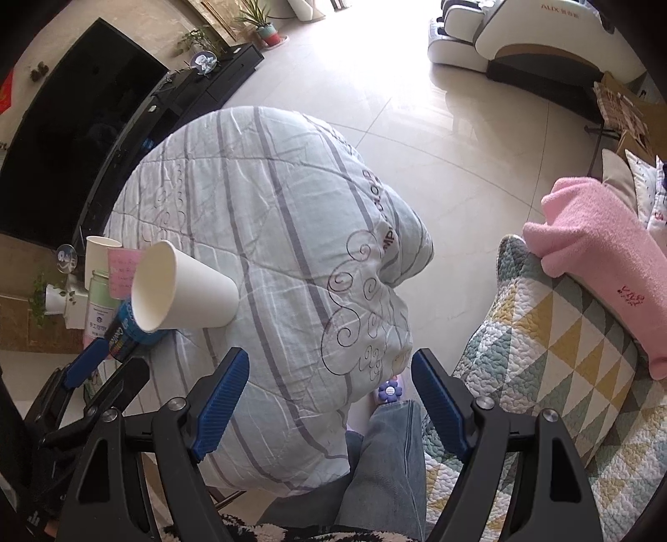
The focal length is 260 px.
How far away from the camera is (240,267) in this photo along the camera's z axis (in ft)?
0.80

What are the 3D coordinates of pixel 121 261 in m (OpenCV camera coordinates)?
(-0.269, -0.032, 0.252)

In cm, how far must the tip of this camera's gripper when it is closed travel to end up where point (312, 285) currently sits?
9.6

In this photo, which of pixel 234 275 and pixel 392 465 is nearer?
pixel 234 275

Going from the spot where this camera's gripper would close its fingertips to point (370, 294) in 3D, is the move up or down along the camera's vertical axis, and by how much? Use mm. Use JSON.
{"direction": "up", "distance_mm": 28}

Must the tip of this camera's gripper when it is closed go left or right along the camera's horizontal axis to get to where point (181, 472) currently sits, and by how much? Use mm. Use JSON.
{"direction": "left", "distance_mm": 40}

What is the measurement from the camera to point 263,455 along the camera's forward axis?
213 millimetres

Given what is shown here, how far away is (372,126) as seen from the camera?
3.347 feet

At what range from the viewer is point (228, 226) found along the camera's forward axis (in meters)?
0.26

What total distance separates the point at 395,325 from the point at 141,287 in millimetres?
295

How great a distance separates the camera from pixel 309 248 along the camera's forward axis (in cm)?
22.0

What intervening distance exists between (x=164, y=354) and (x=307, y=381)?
19.5cm

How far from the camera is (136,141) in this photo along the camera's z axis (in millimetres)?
1076

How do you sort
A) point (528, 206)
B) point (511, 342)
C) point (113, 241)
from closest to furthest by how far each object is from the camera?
point (113, 241) → point (511, 342) → point (528, 206)

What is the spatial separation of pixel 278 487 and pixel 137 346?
24.0 centimetres

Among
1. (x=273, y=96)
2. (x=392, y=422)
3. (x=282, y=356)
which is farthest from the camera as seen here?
(x=273, y=96)

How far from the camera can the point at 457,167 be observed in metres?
0.88

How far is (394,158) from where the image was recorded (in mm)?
966

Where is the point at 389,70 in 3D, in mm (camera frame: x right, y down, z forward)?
(340, -1217, 1045)

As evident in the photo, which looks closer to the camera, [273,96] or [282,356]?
[282,356]

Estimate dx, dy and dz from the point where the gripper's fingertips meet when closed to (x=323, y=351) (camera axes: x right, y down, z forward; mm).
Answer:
(-6, 18, 81)

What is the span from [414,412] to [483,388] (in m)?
0.26

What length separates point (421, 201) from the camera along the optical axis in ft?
2.99

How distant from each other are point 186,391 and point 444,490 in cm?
57.5

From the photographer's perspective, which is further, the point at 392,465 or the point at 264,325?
the point at 392,465

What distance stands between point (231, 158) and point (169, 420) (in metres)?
0.30

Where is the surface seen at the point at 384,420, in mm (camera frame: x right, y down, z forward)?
(153, 370, 628)
